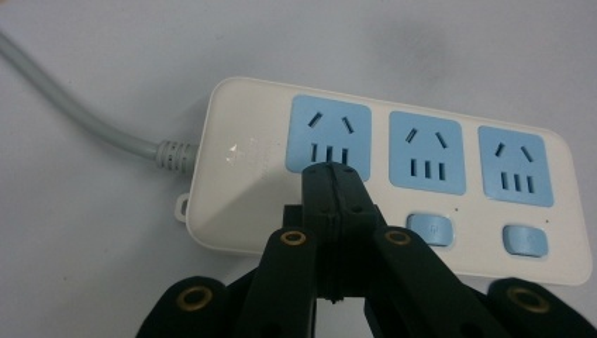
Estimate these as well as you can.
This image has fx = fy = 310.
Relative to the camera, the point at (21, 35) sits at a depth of 5.8 inches.
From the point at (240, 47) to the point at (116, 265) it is 4.8 inches.
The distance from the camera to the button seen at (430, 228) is 4.7 inches.
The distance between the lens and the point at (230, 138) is 4.7 inches.
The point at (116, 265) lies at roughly 5.0 inches from the camera.
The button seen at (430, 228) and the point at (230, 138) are 3.4 inches apart.
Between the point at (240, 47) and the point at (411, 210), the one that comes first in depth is the point at (411, 210).
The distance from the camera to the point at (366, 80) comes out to 6.8 inches.
